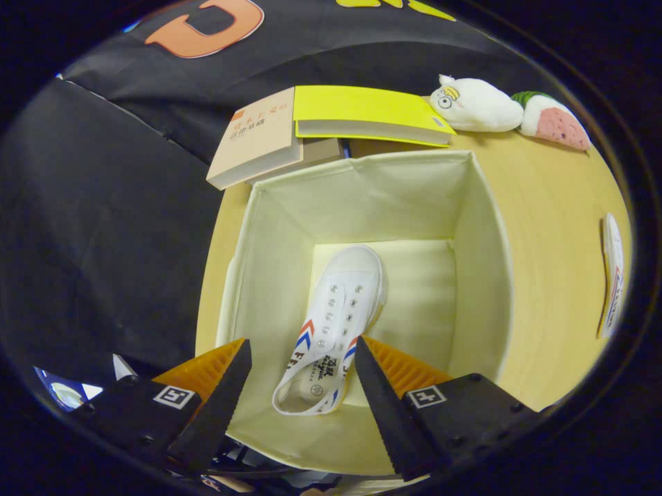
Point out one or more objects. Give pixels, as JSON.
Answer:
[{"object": "tabletop", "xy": [547, 207]}]

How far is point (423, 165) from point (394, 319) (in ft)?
0.675

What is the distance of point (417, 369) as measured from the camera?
9.5 cm

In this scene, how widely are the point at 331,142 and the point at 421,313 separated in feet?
0.986

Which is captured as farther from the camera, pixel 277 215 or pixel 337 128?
pixel 337 128

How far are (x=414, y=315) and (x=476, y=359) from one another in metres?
0.123

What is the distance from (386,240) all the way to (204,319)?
1.258 feet

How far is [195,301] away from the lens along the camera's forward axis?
70.8 cm

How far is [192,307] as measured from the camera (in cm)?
69.3

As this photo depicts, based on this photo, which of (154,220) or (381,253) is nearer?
(381,253)

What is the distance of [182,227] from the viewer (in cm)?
64.8

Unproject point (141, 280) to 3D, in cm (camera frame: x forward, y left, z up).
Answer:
(51.3, 60.6, -11.6)

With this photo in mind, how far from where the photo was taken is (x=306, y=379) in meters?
0.224

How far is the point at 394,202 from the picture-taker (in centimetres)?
20.8

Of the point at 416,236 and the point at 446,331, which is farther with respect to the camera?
the point at 416,236

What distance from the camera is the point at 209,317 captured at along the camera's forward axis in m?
0.371

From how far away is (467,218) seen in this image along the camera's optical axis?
7.22 inches

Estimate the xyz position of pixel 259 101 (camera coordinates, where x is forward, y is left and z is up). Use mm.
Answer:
(389, 152, 398)
